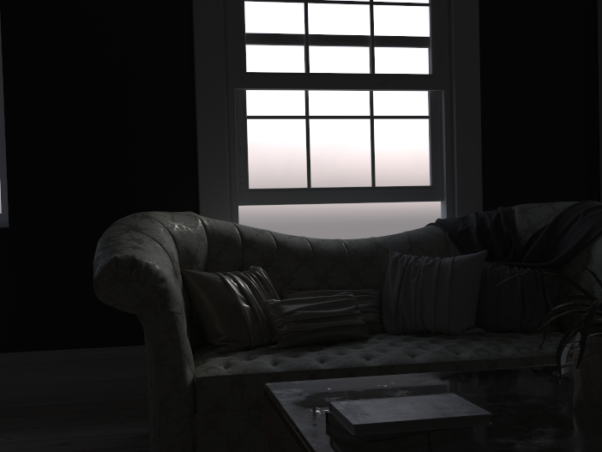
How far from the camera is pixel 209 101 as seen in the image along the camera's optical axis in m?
4.66

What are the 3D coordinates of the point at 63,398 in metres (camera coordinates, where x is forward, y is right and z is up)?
(4.57, -1.44, -1.04)

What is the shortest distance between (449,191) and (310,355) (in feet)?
6.54

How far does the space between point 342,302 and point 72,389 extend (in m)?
1.86

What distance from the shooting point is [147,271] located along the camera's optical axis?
3.10 meters

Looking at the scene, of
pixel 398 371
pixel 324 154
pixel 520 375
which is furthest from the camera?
pixel 324 154

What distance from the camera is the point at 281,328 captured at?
3635 millimetres

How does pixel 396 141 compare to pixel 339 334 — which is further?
pixel 396 141

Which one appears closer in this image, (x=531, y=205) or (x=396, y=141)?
(x=531, y=205)

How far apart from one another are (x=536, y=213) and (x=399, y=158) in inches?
41.5

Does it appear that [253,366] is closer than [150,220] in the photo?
Yes

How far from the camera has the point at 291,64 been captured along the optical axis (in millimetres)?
4817

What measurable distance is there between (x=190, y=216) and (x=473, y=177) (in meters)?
1.97

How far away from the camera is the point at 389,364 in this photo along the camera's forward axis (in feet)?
10.8

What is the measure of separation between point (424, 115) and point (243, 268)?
1744 mm

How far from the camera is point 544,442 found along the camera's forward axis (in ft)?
5.14

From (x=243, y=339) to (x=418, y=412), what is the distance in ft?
6.74

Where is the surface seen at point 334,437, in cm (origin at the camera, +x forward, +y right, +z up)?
(164, 7, -46)

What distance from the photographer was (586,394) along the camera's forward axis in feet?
5.75

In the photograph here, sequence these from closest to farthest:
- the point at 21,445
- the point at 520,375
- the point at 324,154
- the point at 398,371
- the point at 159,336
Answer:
the point at 520,375, the point at 159,336, the point at 398,371, the point at 21,445, the point at 324,154

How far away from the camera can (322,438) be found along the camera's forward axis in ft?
5.38

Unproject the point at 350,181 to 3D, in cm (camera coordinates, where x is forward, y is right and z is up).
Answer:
(494, 32, 29)

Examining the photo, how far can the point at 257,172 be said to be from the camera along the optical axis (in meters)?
4.82
